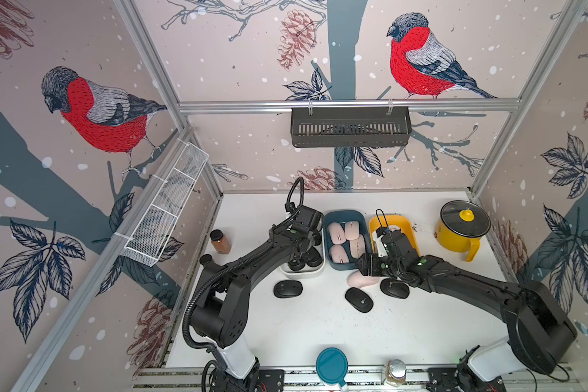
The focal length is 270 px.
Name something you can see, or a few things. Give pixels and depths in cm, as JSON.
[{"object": "small glass jar silver lid", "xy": [396, 369], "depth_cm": 67.2}, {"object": "yellow pot with black lid", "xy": [460, 228], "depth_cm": 95.1}, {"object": "brown spice bottle", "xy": [222, 243], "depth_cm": 97.8}, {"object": "white wire mesh shelf", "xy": [146, 244], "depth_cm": 73.3}, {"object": "black hanging wire basket", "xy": [337, 127], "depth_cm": 106.9}, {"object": "teal round lid container", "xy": [332, 363], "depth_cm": 71.5}]
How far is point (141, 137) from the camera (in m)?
0.810
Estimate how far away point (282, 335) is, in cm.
85.9
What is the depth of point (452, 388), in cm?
73.6
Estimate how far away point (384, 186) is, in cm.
126.2
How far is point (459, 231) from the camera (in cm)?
93.6
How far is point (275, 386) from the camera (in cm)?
73.9
